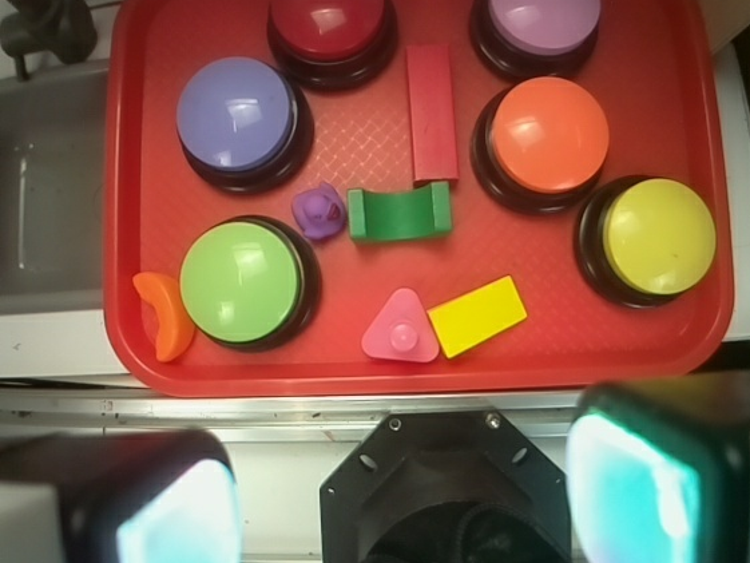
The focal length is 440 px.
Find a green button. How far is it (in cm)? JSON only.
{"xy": [243, 281], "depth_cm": 25.5}
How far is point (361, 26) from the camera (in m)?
0.267
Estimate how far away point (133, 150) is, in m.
0.285
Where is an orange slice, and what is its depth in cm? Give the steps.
Position in the image: (161, 316)
Endpoints: (153, 272), (180, 356)
Size in the image = sqrt((180 - 153)^2 + (356 - 272)^2) = 88 px
True size ≈ 5.6 cm
Distance from the camera = focal length * true size / size in the image = 440 * 5.6 / 88 = 28.0 cm
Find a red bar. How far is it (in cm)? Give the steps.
Position in the image: (432, 92)
Endpoints: (409, 114), (453, 111)
Size in the image = sqrt((453 - 409)^2 + (114 - 111)^2) = 44 px
True size ≈ 2.8 cm
Distance from the camera = focal length * true size / size in the image = 440 * 2.8 / 44 = 28.0 cm
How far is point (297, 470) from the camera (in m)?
0.282
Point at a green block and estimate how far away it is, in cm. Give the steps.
Position in the image: (397, 215)
Endpoints: (347, 218), (451, 208)
Size in the image = sqrt((451 - 347)^2 + (218 - 208)^2) = 104 px
True size ≈ 6.2 cm
Distance from the camera = focal length * true size / size in the image = 440 * 6.2 / 104 = 26.2 cm
